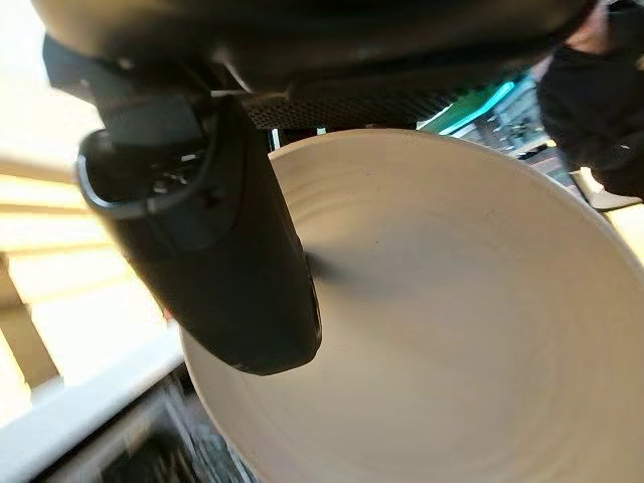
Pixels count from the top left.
**Question:** Can you tell how far pixel x=371, y=407 is from the camera? Say it as you would aloud.
**Answer:** sixteen centimetres

**Question:** From where the camera stands, is pixel x=455, y=292 or pixel x=266, y=346 closer?
**Answer:** pixel x=266, y=346

**Question:** From the camera's viewpoint, is pixel x=251, y=446 closer in than pixel x=538, y=361? Return a boolean.
**Answer:** false

**Question:** What's the as-the-crow-flies distance from pixel x=266, y=346 to pixel x=348, y=325? Say it as you would aloud.
**Answer:** eight centimetres

**Question:** Quick one: depth of pixel x=348, y=325? Say it as you would aloud.
**Answer:** fifteen centimetres

**Question:** depth from camera for pixel x=527, y=323
Say it as you would aloud.
**Answer:** twelve centimetres

**Question:** distance from pixel x=371, y=407 to pixel x=527, y=323? Say it as you would aloud.
**Answer:** eight centimetres

**Question:** Report the point-to-point distance between pixel x=538, y=361 and pixel x=455, y=292. Say it as you would aloud.
**Answer:** four centimetres

